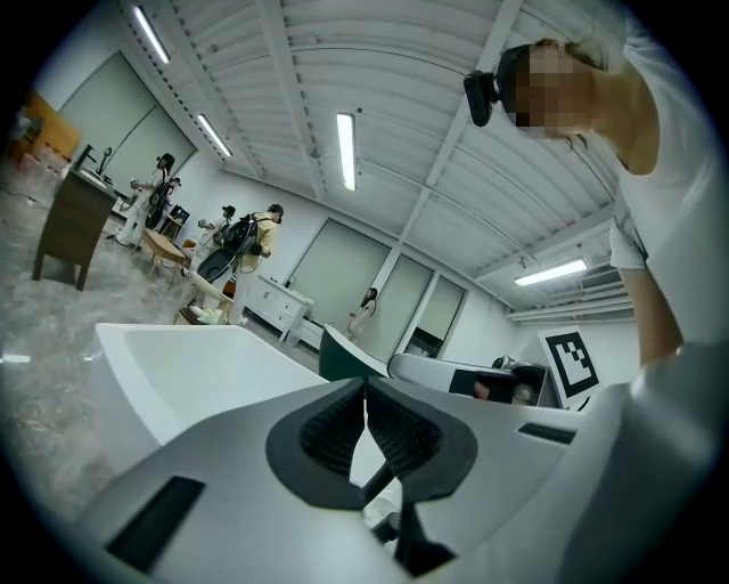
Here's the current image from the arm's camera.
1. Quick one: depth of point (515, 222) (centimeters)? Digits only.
173.5
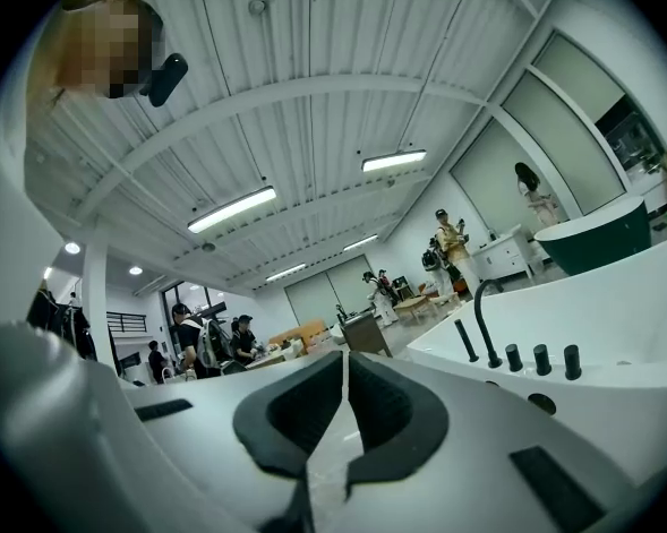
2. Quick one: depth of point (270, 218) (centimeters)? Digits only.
283.1
